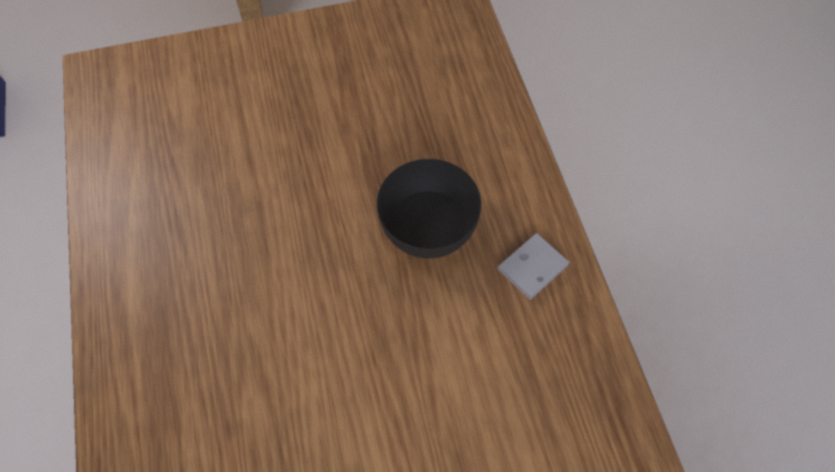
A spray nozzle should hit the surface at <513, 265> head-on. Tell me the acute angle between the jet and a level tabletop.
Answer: Roughly 90 degrees.
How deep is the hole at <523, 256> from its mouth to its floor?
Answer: Roughly 4 mm.
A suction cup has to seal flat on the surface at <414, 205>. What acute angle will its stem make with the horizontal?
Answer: Roughly 90 degrees.
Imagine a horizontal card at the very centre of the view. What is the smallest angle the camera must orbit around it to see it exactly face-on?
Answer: Roughly 28 degrees.
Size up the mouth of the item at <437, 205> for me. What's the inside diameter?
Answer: Roughly 147 mm.
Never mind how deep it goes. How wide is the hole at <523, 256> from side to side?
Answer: Roughly 13 mm.
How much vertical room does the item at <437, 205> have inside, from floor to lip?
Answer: Roughly 63 mm.
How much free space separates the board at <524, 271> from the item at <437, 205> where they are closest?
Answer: Roughly 57 mm.
